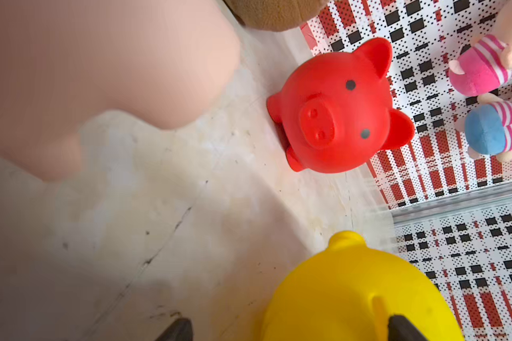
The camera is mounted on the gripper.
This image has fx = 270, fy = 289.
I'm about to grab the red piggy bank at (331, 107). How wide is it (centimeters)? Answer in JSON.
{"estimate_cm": 9.0}
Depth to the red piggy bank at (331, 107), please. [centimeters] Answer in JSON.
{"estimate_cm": 20.5}
